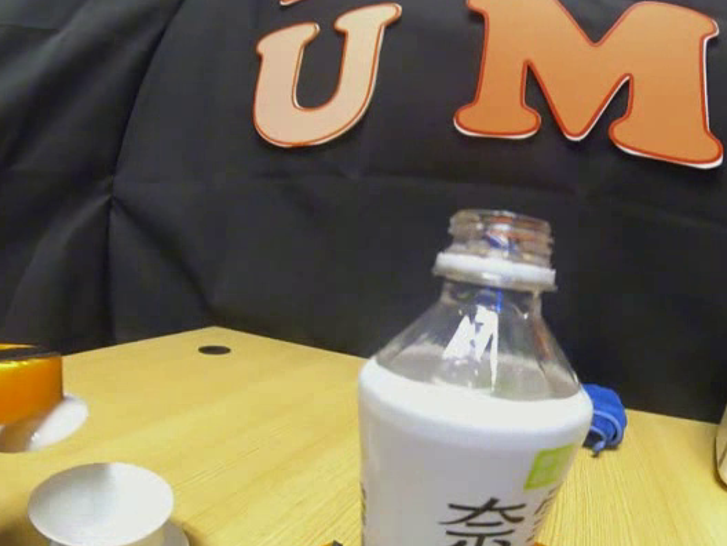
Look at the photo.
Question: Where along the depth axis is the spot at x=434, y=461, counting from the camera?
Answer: 7.9 centimetres

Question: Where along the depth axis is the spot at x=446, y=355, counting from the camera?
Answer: 8.8 centimetres

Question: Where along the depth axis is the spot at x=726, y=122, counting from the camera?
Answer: 35.5 centimetres

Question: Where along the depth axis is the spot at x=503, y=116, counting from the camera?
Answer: 49.6 centimetres

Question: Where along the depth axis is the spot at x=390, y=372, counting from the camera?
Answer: 9.1 centimetres

